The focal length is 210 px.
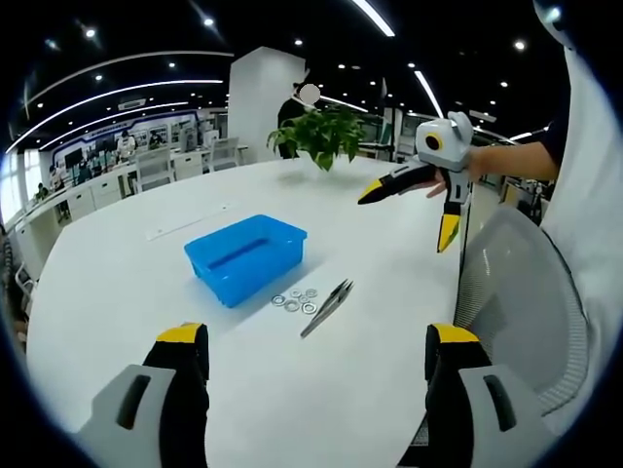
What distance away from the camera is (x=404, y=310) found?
0.835ft

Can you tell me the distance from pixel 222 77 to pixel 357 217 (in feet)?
17.649

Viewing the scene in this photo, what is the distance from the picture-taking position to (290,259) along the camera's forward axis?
0.320 meters

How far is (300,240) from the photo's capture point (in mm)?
323

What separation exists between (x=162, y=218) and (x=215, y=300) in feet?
1.312

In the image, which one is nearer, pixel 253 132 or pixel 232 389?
pixel 232 389

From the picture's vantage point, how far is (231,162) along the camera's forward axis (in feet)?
9.060

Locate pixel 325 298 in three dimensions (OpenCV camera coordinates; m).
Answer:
(0.014, 0.089, 0.275)

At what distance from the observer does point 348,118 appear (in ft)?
2.484

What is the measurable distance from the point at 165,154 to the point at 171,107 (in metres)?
3.984

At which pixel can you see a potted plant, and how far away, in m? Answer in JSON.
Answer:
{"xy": [321, 136], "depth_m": 0.736}

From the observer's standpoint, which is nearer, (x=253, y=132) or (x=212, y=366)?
(x=212, y=366)

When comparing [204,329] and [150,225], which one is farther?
[150,225]

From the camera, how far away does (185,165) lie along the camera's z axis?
2.142 m

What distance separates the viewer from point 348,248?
39.9 centimetres

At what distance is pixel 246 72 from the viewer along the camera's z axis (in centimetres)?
265.6

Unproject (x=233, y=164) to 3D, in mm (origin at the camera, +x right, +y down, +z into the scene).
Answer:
(-1243, -1052, 2794)

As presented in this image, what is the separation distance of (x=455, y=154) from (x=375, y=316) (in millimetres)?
242
